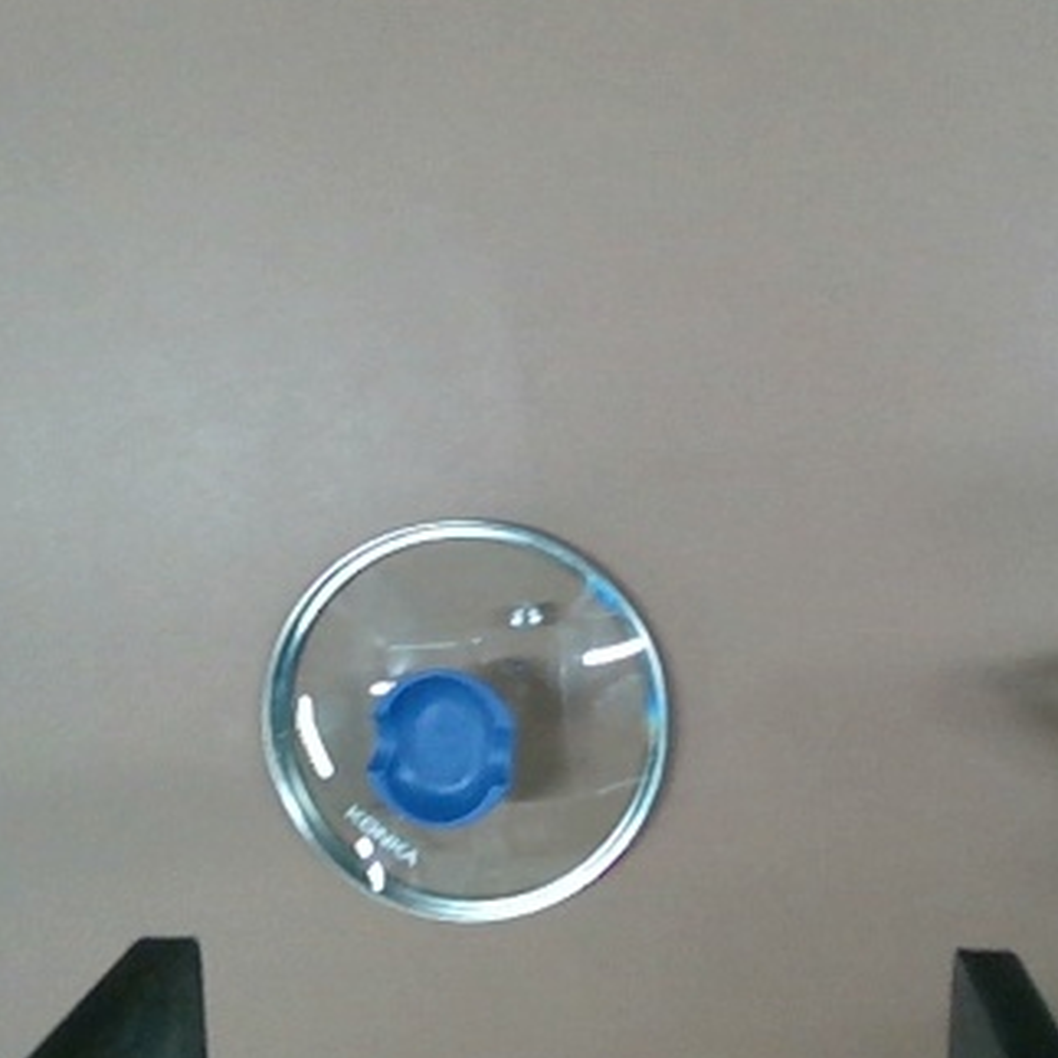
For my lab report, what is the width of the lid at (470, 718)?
~17.3 centimeters
